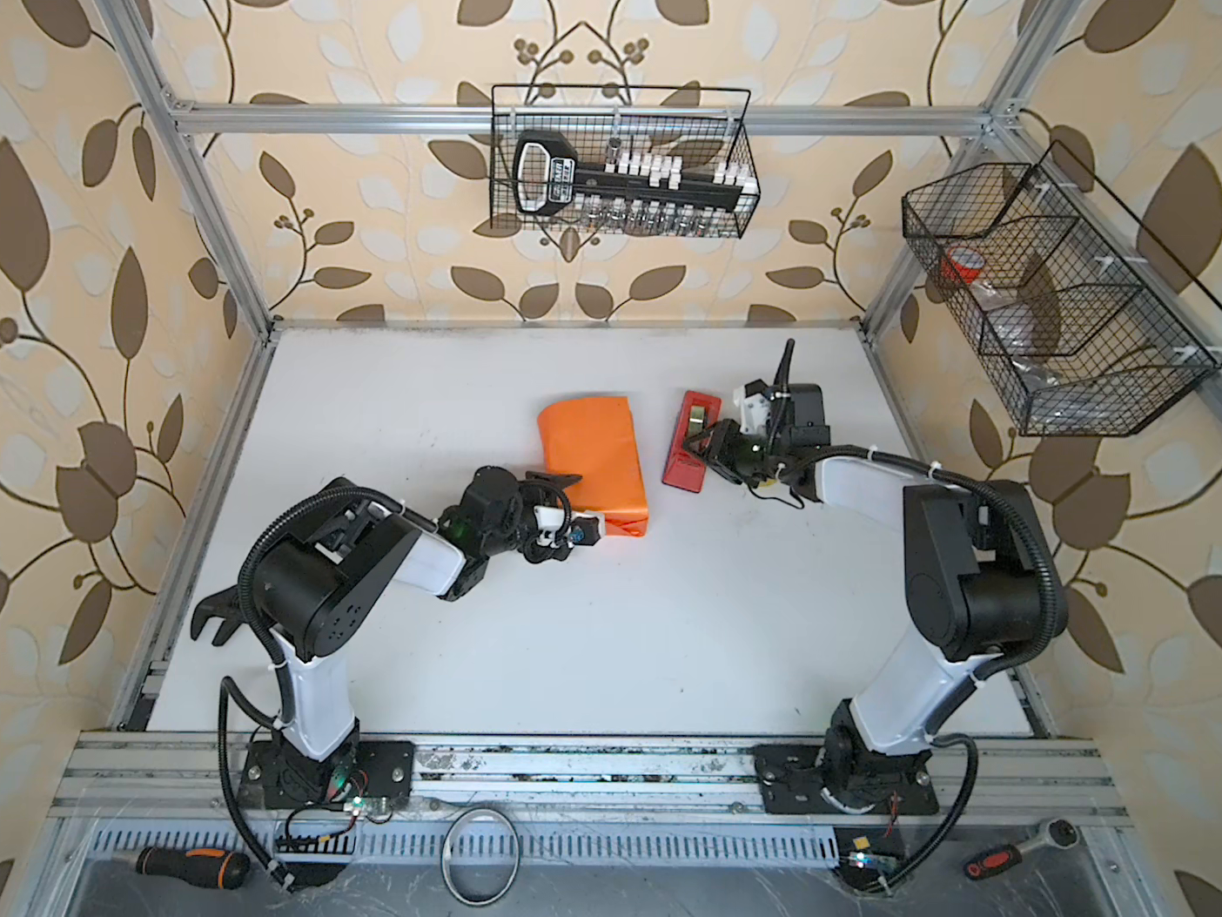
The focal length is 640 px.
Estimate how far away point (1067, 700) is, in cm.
81.6
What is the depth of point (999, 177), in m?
0.932
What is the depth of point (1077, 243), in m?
0.761
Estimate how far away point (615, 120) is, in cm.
91.6
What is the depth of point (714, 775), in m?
0.763
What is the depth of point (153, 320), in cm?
93.9
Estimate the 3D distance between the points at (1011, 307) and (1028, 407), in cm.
12.0
